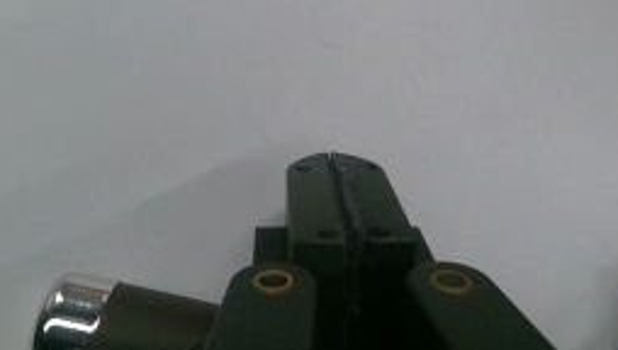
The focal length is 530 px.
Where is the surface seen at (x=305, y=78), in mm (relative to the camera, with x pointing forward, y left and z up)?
(127, 1, 23)

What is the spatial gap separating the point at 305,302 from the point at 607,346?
0.263 feet

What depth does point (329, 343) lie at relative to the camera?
0.080 m

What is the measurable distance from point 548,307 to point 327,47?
0.255 ft

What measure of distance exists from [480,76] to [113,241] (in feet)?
0.313

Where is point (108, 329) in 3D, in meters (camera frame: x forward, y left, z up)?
(0.082, 0.032, -0.025)

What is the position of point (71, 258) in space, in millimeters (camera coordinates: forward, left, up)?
(104, 49, -17)

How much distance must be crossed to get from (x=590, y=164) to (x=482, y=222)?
0.032m

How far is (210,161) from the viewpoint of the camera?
11.6 cm

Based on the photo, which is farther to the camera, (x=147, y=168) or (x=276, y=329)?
(x=147, y=168)

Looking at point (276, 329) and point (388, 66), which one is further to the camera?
point (388, 66)

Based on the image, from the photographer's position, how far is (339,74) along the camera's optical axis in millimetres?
129

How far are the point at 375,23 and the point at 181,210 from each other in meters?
0.068

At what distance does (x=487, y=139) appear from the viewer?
128 mm

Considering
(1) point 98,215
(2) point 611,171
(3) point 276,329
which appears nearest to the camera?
(3) point 276,329

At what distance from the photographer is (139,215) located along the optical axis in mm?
110

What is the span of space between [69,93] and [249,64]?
0.042 metres

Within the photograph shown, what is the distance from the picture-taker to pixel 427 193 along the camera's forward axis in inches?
4.75

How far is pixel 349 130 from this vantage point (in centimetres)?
12.4

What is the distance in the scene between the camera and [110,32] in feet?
0.409

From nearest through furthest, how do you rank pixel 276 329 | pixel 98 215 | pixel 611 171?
pixel 276 329, pixel 98 215, pixel 611 171

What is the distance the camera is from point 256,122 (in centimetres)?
12.1
